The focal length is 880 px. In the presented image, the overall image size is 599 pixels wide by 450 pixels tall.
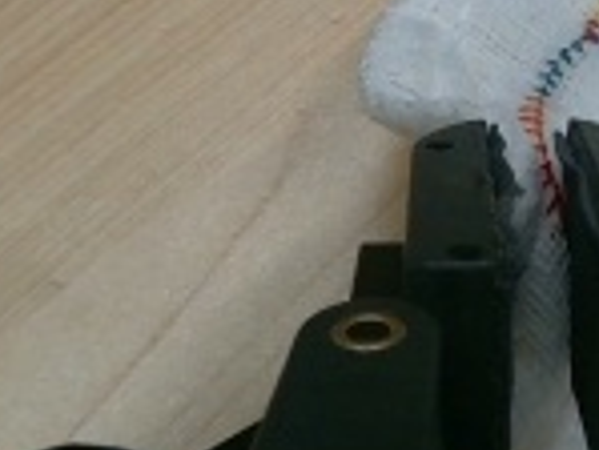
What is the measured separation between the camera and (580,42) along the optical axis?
0.455 ft

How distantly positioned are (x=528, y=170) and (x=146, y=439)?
0.065 m

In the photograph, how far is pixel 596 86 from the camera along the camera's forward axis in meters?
0.134

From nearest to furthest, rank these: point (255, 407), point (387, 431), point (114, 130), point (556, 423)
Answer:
point (387, 431), point (556, 423), point (255, 407), point (114, 130)

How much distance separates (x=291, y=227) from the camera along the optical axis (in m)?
0.137

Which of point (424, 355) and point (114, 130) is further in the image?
point (114, 130)

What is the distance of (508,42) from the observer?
137 millimetres

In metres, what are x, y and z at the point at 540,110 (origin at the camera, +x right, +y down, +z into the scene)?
(0.037, -0.018, 0.130)

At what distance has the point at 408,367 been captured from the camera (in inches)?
2.84

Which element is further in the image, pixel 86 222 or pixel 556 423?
pixel 86 222

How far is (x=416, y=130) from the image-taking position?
0.131m

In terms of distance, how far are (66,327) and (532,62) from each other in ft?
0.265

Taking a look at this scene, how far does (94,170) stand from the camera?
144mm

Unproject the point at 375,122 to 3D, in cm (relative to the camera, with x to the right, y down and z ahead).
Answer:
(1.2, -1.6, 13.9)

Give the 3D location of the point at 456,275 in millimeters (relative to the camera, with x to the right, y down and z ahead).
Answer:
(15, 5, 82)

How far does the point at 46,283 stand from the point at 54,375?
0.046ft

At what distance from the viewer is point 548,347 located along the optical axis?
0.354 feet

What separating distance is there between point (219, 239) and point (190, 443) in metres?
0.031

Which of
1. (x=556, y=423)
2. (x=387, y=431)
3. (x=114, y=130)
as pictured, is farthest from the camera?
(x=114, y=130)

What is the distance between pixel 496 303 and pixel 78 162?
3.27 inches

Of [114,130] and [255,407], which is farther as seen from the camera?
[114,130]

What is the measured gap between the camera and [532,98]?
0.132 metres
